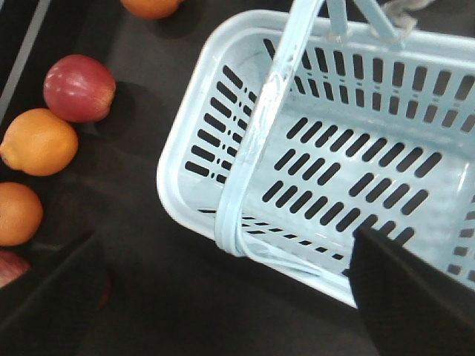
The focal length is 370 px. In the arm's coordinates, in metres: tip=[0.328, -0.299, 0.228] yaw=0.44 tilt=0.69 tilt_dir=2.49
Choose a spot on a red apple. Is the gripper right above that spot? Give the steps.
Red apple: pixel (79, 87)
Spot straight below the gripper: (313, 248)
Offset right in the image: about -0.289 m
Offset up in the image: about 0.199 m
Image right, in the arm's axes = (cos(yaw), sin(yaw)) = (cos(0.44), sin(0.44)) = (0.905, 0.426)
Image up, in the arm's axes = (-sin(yaw), cos(yaw)) = (-0.426, 0.905)
Move = offset right * image right + offset up * image up = -0.289 * (0.905, 0.426) + 0.199 * (-0.426, 0.905) = (-0.346, 0.057) m
New position = tip + move = (0.328, -0.299) + (-0.346, 0.057) = (-0.018, -0.242) m
Distance to move = sqrt((-0.346)^2 + 0.057^2) = 0.351 m
Lined up (within 0.02 m)? 0.351 >= 0.02, so no
